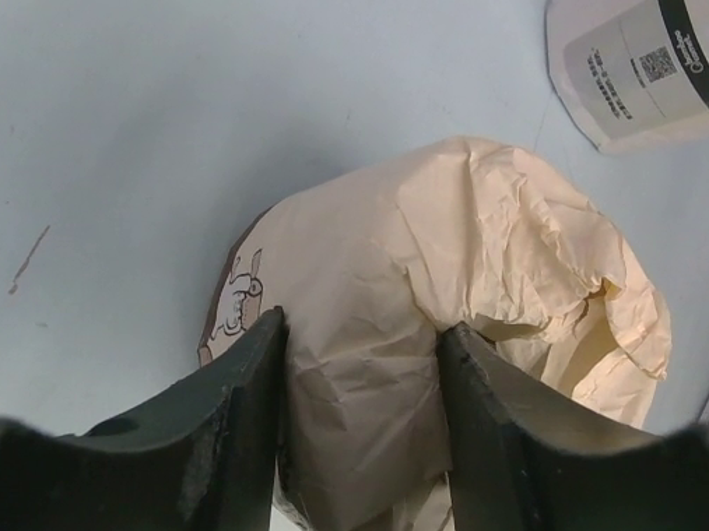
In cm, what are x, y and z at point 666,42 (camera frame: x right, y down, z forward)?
(14.6, -10.5, 24.9)

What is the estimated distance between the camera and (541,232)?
125mm

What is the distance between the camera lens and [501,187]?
124 millimetres

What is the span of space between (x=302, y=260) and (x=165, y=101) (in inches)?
4.40

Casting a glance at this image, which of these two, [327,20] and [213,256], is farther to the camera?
[327,20]

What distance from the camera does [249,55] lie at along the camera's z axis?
0.736 feet

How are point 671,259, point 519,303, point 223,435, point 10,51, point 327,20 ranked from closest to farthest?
1. point 223,435
2. point 519,303
3. point 10,51
4. point 327,20
5. point 671,259

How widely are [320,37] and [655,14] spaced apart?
0.156 meters

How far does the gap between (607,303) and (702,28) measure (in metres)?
0.182

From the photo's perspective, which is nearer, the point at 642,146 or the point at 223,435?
the point at 223,435

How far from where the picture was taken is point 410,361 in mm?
114

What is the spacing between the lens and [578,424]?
0.243 ft

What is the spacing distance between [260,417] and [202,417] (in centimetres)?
3.2

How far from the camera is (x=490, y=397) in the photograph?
0.089 metres

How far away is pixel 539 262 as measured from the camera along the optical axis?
0.126 m

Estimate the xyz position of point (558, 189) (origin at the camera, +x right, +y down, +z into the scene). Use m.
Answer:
(0.049, -0.018, 0.130)

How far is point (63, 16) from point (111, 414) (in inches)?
5.57

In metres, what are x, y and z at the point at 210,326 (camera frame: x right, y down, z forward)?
(-0.054, 0.023, 0.205)

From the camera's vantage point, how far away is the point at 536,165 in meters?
0.129

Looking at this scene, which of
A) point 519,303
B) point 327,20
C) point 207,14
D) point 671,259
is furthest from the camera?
point 671,259

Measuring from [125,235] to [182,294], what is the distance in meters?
0.029

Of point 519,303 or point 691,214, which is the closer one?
point 519,303

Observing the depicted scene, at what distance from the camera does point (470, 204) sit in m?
0.121
